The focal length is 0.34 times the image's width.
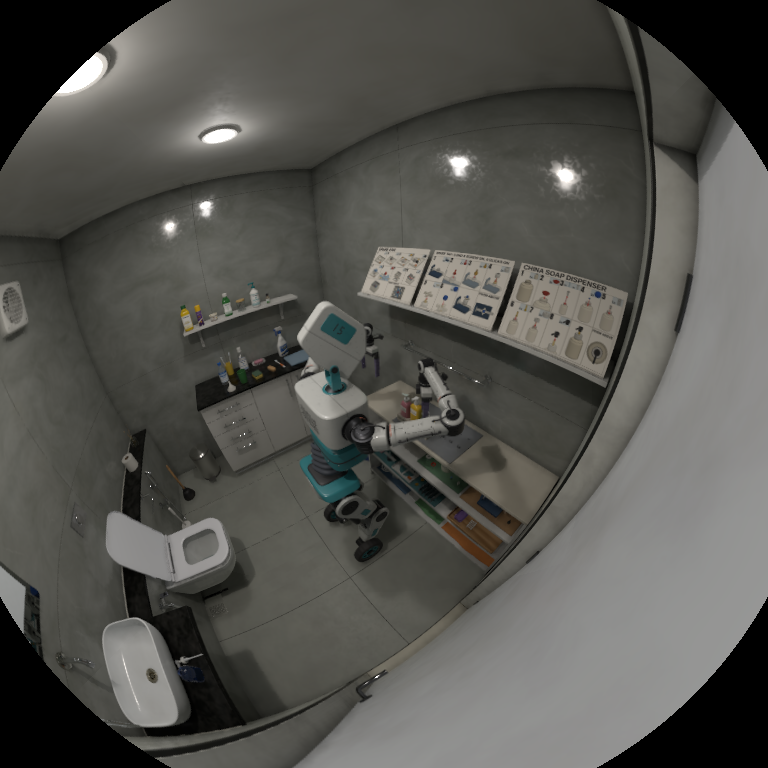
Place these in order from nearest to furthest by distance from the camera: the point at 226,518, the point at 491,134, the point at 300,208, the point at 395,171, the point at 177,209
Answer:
the point at 491,134
the point at 395,171
the point at 177,209
the point at 226,518
the point at 300,208

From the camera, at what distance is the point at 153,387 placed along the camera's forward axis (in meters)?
1.660

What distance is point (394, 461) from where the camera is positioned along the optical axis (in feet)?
6.110

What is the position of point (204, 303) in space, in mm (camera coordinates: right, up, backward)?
(-1451, 651, -1731)

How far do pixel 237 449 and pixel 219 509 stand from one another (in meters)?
0.578

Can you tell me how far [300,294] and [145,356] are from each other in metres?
1.507

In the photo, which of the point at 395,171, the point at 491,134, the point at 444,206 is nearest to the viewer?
the point at 491,134

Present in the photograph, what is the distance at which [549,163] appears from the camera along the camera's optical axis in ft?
1.925

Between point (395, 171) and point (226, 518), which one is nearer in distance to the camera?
point (395, 171)

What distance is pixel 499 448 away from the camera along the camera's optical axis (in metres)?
1.292

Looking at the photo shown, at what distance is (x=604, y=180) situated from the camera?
0.468 meters

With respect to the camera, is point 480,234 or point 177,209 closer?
point 480,234

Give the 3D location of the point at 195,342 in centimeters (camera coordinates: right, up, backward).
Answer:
(-157.2, 34.6, -180.2)

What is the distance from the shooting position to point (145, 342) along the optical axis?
1.496m

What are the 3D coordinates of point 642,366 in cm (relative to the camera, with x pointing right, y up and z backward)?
(41.5, 2.8, -28.0)

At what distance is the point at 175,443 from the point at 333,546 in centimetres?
178.2

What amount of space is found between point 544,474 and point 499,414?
401 mm

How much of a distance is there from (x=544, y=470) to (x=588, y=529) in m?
1.012

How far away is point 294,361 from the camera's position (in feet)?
7.010

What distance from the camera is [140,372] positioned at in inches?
60.57

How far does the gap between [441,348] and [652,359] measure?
121.8 cm

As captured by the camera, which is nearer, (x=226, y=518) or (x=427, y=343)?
(x=427, y=343)

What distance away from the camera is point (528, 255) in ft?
2.798
